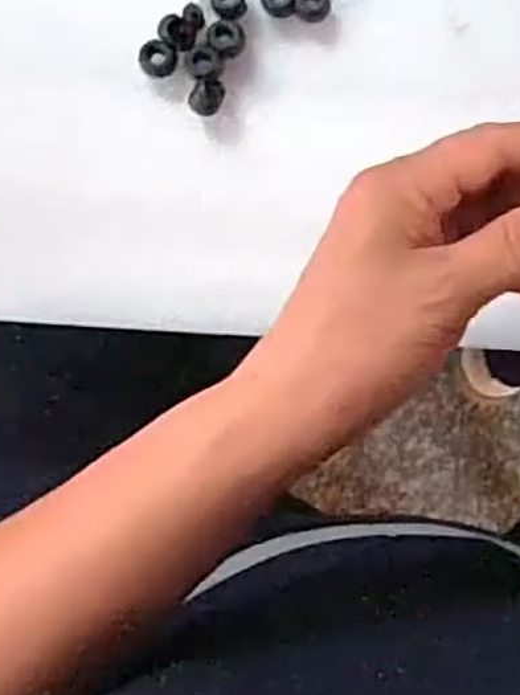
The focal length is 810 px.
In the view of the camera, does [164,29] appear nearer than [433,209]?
No

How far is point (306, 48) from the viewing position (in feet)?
1.234

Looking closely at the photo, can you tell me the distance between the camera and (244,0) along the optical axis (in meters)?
0.375

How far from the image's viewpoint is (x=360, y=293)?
242 mm

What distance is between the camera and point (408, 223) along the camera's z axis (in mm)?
243

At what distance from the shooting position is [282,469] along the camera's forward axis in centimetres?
24.8

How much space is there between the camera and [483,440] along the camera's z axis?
0.861 metres

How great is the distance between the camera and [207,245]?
14.82 inches

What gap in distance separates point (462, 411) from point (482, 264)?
2.123 feet

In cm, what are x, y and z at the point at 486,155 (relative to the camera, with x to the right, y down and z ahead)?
(7.3, -6.2, 25.3)

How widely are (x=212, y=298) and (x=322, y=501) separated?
0.538m

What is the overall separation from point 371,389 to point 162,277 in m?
0.159

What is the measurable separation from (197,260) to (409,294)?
0.156 meters

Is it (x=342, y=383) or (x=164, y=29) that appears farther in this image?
(x=164, y=29)

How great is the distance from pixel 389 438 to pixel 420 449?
34mm

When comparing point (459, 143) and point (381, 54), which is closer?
point (459, 143)

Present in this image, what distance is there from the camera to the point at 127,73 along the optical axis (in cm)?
38.0

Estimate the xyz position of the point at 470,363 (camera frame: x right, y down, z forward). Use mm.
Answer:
(211, 16, 811)

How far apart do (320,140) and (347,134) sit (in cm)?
1.3

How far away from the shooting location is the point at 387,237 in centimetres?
24.1

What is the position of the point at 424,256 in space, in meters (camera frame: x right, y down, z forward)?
(0.050, -0.027, 0.242)
